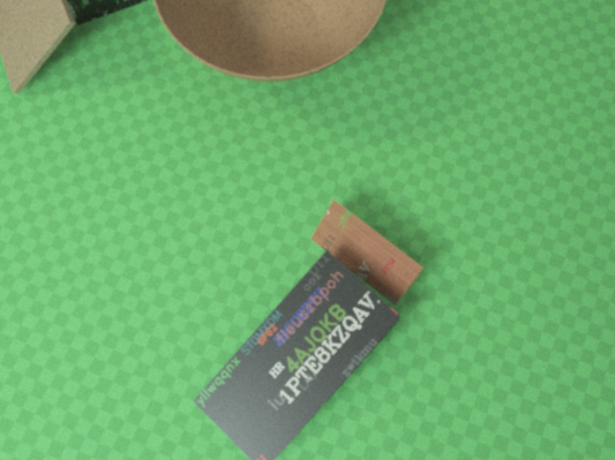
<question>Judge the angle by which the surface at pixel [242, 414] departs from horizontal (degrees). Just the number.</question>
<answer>14</answer>
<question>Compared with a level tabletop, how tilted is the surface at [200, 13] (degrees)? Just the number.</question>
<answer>52</answer>
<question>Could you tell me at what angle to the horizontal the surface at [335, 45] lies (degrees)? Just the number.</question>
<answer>53</answer>
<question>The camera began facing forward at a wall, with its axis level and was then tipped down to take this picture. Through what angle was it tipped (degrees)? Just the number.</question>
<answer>73</answer>
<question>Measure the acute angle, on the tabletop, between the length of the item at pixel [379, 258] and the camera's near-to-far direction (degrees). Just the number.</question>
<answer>52</answer>
